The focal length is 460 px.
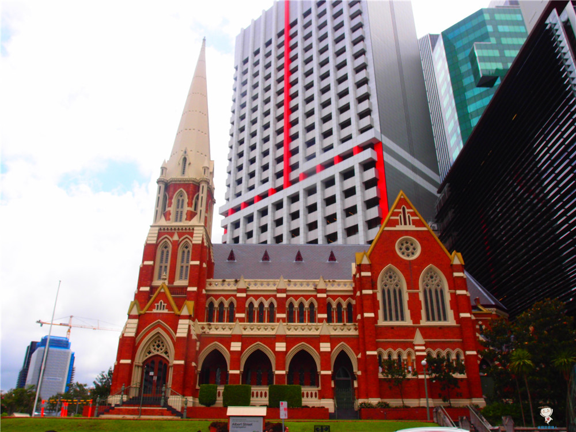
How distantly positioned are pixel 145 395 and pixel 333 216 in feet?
156

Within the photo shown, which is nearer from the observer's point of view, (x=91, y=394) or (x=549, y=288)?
(x=549, y=288)

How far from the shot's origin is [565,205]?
118 feet

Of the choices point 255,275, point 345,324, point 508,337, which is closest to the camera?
point 508,337

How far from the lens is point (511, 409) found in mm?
29625

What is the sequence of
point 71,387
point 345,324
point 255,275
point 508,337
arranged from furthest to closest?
1. point 71,387
2. point 255,275
3. point 345,324
4. point 508,337

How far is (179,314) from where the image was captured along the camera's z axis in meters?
36.1

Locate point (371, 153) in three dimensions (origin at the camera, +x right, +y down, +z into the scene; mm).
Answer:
(12934, -9712, 71938)

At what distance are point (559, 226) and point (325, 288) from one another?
1949 cm

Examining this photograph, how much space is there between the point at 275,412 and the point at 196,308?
12.6 metres

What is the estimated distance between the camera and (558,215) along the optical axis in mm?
36906

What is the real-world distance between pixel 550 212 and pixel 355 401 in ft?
72.0

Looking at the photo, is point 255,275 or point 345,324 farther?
point 255,275

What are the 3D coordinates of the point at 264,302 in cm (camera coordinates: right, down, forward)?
(-212, 768, 4103)

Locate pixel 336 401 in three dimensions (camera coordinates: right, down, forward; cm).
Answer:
(388, 1475, 3688)

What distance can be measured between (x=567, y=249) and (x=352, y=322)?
712 inches

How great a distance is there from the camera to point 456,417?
99.4 feet

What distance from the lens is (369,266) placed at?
3819 centimetres

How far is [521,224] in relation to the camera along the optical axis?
42.1 metres

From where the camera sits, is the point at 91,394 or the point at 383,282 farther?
the point at 91,394

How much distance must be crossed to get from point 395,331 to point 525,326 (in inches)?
380

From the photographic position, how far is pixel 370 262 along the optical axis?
3844cm

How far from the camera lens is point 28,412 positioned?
58.8 metres
